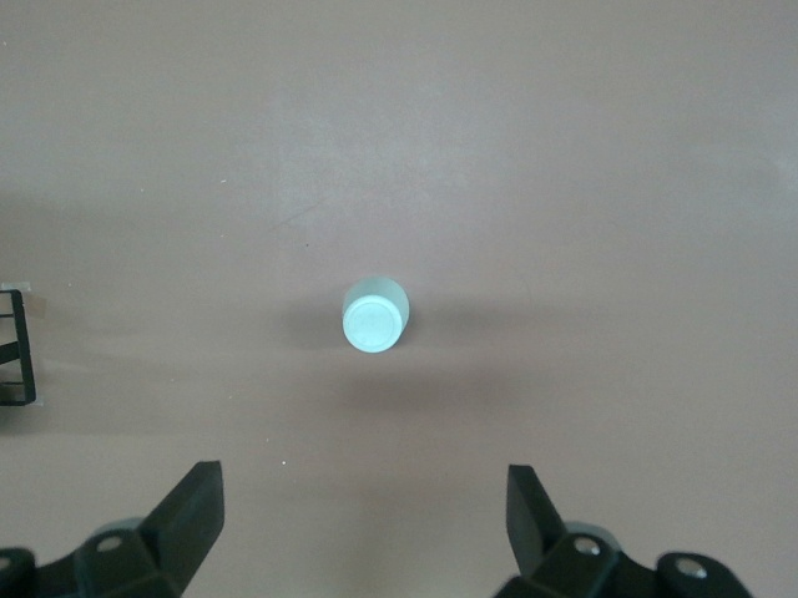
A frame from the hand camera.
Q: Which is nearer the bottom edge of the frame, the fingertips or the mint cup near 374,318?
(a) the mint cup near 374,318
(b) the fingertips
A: b
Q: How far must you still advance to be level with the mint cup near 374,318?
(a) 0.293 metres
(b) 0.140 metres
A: a
